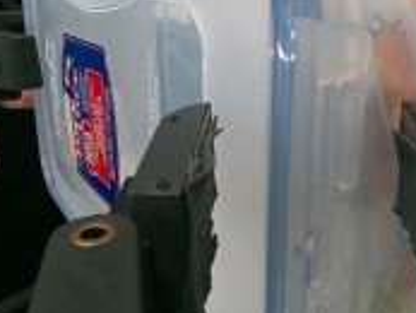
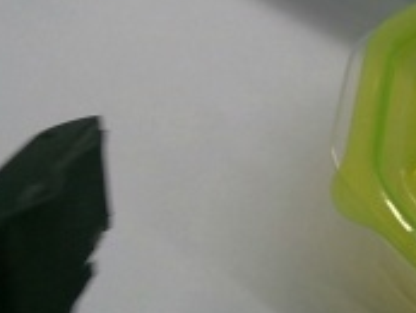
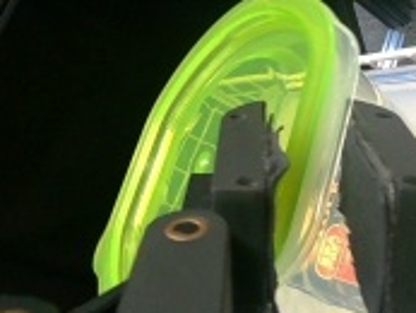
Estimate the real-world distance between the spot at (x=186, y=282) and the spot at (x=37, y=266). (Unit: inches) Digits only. 48.7
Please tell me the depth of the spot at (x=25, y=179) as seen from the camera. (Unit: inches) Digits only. 46.8
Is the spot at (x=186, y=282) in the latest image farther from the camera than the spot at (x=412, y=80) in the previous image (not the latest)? no
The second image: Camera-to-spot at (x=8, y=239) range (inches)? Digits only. 2.6
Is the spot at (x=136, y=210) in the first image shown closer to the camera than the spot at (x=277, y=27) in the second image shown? yes
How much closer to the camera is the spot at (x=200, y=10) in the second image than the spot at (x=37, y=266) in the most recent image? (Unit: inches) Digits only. 38.3
